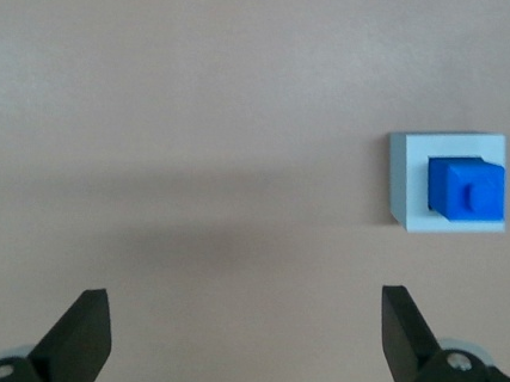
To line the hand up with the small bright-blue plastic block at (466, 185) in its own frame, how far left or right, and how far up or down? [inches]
right 6.4 in; down 0.9 in
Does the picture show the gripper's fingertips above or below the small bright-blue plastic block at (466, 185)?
below
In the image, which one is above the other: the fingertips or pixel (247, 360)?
the fingertips
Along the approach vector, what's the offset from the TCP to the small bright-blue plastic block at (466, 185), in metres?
approx. 0.220 m
